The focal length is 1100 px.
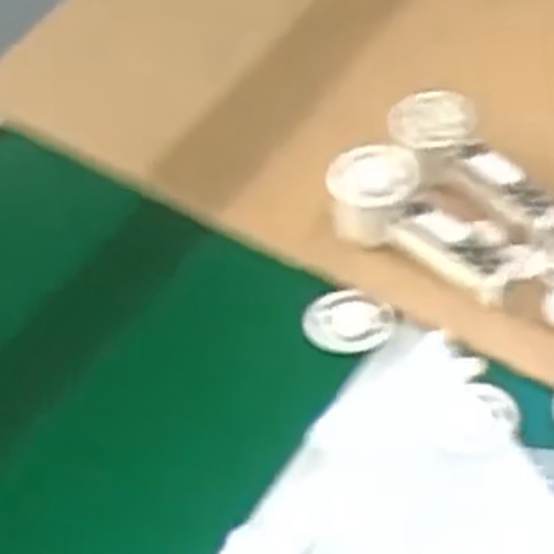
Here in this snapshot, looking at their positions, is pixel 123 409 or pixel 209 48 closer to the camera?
pixel 123 409

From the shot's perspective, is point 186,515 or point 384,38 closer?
point 186,515

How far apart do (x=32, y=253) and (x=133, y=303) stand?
8.7 centimetres

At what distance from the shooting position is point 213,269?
34.41 inches

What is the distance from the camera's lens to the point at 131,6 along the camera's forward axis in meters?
0.982

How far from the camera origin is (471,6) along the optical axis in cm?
107.6

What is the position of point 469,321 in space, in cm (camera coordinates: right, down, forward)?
(14.0, 3.2, 79.4)

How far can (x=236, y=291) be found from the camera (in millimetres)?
882

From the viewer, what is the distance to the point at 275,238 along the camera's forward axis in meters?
1.112

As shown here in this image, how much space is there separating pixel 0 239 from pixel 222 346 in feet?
0.630

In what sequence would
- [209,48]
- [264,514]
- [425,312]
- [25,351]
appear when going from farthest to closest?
[209,48], [25,351], [425,312], [264,514]

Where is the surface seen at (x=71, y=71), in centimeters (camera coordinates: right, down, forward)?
(-18.0, -18.0, 99.5)

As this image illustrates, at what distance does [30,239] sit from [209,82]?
0.857 feet

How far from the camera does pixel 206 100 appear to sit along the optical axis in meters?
1.058

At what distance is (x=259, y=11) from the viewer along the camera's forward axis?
40.25 inches

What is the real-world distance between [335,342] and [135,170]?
0.343 meters

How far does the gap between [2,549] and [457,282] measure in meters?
0.444

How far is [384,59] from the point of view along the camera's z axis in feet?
3.572

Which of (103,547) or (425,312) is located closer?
(425,312)

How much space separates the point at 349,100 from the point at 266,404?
338 millimetres

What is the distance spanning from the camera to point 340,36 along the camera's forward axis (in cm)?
106.6

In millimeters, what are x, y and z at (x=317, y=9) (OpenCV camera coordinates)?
(39, -250, 1045)

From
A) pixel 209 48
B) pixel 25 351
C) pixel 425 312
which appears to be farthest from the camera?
pixel 209 48
